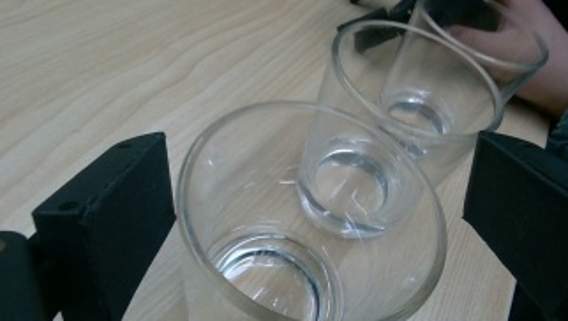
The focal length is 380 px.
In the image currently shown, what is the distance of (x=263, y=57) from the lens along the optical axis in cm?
28.5

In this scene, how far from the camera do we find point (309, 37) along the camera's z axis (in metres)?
0.319

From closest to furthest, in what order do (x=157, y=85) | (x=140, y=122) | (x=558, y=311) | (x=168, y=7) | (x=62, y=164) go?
(x=558, y=311) < (x=62, y=164) < (x=140, y=122) < (x=157, y=85) < (x=168, y=7)

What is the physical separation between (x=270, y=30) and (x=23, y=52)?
16.9 centimetres

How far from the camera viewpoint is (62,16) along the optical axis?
0.263 m

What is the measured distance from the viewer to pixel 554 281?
0.072 meters

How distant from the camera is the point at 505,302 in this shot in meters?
0.190

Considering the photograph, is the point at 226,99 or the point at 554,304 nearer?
the point at 554,304

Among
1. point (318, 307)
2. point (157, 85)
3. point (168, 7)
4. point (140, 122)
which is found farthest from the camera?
point (168, 7)

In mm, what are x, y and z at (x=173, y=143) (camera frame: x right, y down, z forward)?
(-60, -9, 212)

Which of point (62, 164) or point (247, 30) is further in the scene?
point (247, 30)

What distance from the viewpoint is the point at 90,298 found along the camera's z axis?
0.073m

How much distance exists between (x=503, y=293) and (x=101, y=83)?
253mm

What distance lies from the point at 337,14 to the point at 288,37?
7.3 centimetres

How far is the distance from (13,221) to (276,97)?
0.524 ft

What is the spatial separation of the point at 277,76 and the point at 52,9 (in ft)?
0.522

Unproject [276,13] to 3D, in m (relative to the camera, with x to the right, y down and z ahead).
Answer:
(-0.007, -0.126, 0.331)

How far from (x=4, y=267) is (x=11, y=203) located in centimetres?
13.1

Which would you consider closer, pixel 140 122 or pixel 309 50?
pixel 140 122

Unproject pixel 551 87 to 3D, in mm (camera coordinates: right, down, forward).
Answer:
(209, -57, 291)

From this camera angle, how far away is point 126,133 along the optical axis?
0.687 ft

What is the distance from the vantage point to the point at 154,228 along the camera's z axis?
94mm

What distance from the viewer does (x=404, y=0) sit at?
27.3 centimetres
